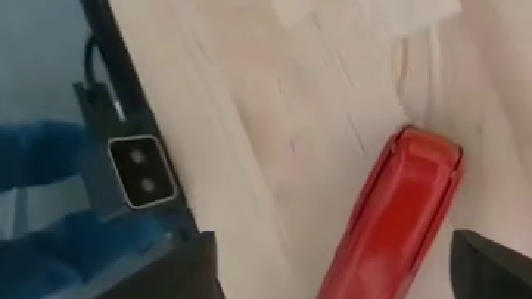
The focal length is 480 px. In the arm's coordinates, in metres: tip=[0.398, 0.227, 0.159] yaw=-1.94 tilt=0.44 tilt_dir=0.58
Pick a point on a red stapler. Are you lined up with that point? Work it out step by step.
Red stapler: at (406, 198)
Going straight down, the gripper lands at: (409, 184)
Error right in the picture ≈ -0.002 m
Error up in the picture ≈ -0.007 m
Picture right, in the arm's axes = (cos(yaw), sin(yaw)) = (cos(-1.94), sin(-1.94)) = (-0.361, -0.933)
Picture up, in the arm's axes = (-sin(yaw), cos(yaw)) = (0.933, -0.361)
Move = error right · picture right + error up · picture up = -0.002 · (-0.361, -0.933) + (-0.007) · (0.933, -0.361) = (-0.006, 0.004) m
New position = tip + move = (0.398, 0.227) + (-0.006, 0.004) = (0.392, 0.231) m
Length of the move = √((-0.006)² + 0.004²) = 0.007 m
Lined up (within 0.02 m)? 0.007 < 0.02, so yes
